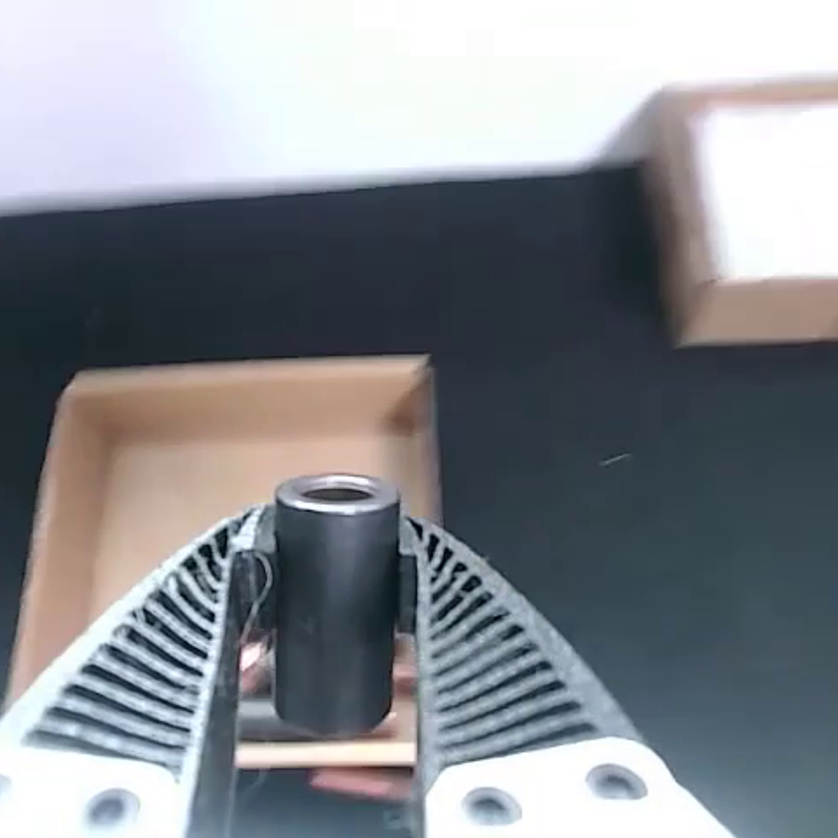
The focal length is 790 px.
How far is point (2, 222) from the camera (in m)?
0.478
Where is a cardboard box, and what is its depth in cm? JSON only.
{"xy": [163, 453], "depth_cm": 38.6}
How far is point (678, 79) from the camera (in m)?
0.365
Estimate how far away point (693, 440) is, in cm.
34.9
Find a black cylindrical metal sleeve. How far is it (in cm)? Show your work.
Location: (337, 524)
Opposite edges: (276, 605), (397, 605)
Size in the image = 397 - 276 = 121 px
Physical size ≈ 1.9 cm
Distance = focal length × physical size / size in the image = 790 × 1.9 / 121 = 12.4 cm
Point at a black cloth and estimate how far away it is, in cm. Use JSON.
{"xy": [697, 507], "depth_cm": 33.6}
